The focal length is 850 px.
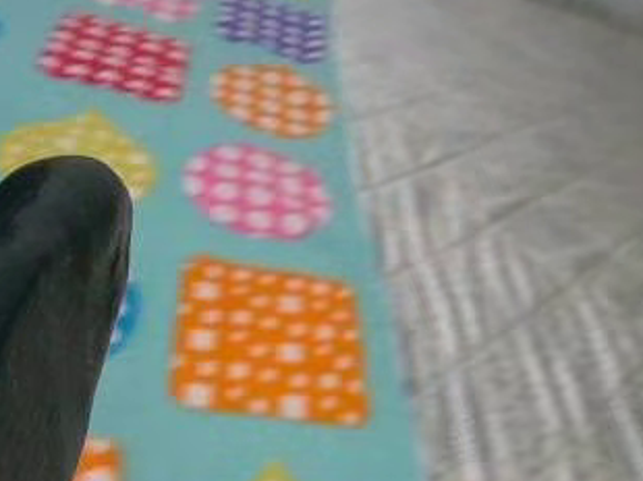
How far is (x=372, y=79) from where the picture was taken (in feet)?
3.083

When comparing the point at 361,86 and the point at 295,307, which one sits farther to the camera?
the point at 361,86

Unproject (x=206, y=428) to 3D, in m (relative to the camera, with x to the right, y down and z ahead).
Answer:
(-0.067, 0.109, 0.510)

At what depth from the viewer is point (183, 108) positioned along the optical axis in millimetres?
762

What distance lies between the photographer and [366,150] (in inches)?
32.15

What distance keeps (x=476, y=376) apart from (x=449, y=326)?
49 mm

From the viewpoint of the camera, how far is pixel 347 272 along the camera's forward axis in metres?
0.661

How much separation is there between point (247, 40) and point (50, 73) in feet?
0.784

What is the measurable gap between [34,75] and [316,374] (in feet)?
1.216

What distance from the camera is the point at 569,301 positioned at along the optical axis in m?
0.732

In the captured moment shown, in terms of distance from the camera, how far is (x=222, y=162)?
717 mm

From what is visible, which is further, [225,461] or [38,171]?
[225,461]

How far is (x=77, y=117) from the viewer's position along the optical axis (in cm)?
69.9

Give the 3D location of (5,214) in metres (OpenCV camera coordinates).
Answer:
(-0.031, -0.003, 0.083)

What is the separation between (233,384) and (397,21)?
69.4 cm

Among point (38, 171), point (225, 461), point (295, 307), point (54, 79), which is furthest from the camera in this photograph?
point (54, 79)

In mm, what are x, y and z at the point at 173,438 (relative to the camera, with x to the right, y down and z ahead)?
(-84, 112, 497)

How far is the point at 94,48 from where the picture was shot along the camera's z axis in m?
0.789

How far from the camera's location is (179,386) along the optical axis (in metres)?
0.526

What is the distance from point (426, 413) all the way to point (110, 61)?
0.440 metres

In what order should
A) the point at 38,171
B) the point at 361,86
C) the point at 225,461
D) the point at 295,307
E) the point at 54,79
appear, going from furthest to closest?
1. the point at 361,86
2. the point at 54,79
3. the point at 295,307
4. the point at 225,461
5. the point at 38,171

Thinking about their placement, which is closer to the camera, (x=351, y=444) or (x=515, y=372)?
(x=351, y=444)

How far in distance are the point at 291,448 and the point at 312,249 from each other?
190mm
